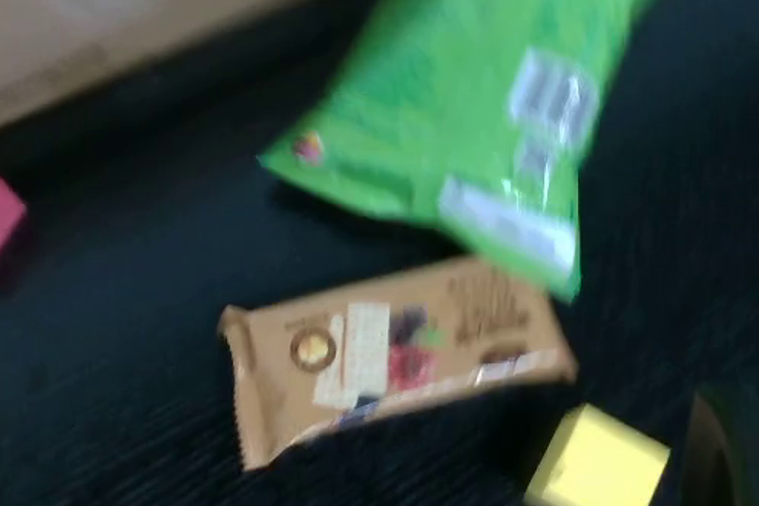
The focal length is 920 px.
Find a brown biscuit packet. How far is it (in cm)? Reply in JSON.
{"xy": [422, 338], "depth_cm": 36.5}
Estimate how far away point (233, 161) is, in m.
0.41
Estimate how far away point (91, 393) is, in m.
0.37
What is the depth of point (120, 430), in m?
0.36
